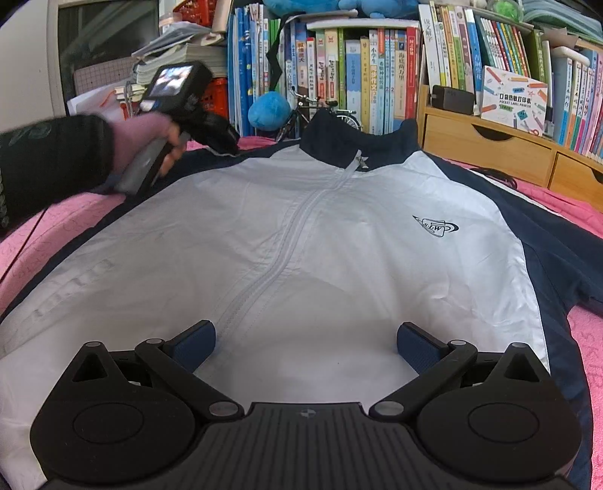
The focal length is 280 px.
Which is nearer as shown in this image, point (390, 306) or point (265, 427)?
point (265, 427)

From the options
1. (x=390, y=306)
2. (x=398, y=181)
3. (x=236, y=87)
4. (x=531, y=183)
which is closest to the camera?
(x=390, y=306)

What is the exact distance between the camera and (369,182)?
0.307 meters

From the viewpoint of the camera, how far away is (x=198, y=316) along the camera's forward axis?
0.526 feet

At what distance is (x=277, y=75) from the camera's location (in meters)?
0.447

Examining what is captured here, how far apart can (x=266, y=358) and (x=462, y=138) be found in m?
0.433

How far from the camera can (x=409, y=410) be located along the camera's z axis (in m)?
0.055

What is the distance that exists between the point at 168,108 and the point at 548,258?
0.413 metres

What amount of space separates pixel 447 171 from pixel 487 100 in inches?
7.45

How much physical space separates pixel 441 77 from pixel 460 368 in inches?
20.27

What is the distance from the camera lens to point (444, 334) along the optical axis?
0.466ft

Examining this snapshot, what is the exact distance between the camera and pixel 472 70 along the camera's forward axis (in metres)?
0.351

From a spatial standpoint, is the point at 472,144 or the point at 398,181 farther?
the point at 472,144

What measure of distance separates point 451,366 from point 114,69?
0.907 meters

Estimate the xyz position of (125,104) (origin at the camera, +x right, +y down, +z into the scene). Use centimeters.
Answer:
(-48.2, -41.5, 55.3)

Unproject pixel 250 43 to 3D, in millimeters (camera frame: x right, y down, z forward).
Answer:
(-107, -410, 410)

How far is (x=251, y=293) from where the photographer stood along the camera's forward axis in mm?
174

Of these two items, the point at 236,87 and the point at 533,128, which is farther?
the point at 236,87

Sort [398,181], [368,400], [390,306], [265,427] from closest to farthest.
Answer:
1. [265,427]
2. [368,400]
3. [390,306]
4. [398,181]

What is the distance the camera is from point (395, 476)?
3.6 cm

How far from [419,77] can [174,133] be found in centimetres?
38.1

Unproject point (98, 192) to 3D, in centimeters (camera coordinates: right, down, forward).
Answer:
(-34.3, -11.3, 36.3)

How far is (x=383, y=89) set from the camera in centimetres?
42.1
